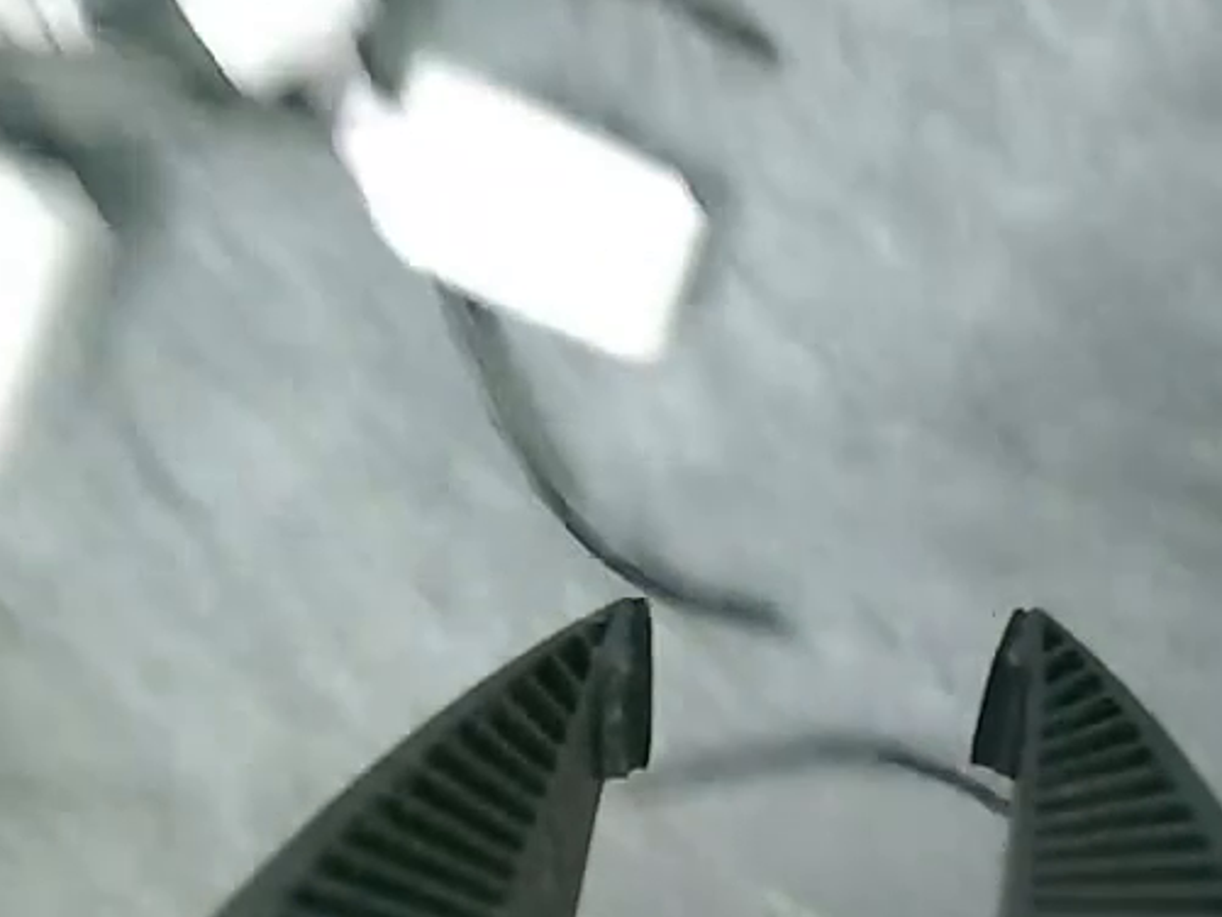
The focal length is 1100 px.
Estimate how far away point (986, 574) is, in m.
0.23
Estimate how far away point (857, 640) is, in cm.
22.8
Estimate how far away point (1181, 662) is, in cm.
23.7
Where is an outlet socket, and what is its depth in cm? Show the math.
Position in the image: (523, 206)
Edge pixels: (340, 123), (688, 283)
Size in pixels = sqrt((688 - 340)^2 + (283 - 123)^2) = 383 px
Physical size: about 6.8 cm
Depth = focal length * physical size / size in pixels = 1100 * 6.8 / 383 = 19.5 cm
